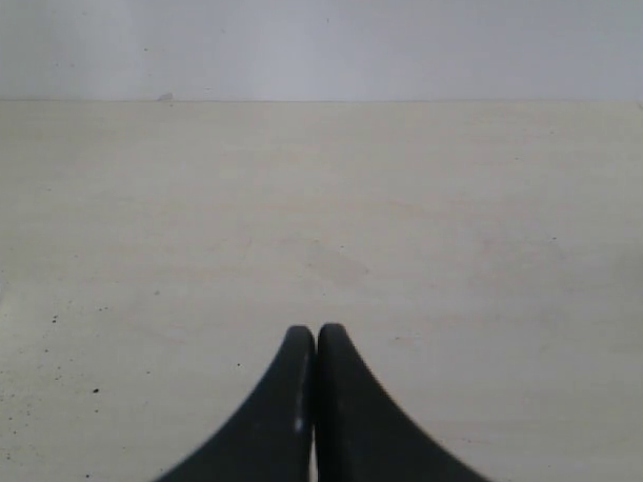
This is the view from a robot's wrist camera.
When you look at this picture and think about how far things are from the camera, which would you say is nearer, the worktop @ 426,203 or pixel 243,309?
Pixel 243,309.
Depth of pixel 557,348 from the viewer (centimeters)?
34.2 centimeters.
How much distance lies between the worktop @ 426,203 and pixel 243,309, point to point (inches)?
8.1 inches.
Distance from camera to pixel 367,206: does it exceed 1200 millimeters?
No.
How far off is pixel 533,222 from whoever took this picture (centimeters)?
45.4 centimeters.
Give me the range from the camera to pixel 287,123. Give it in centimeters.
62.3 centimeters.
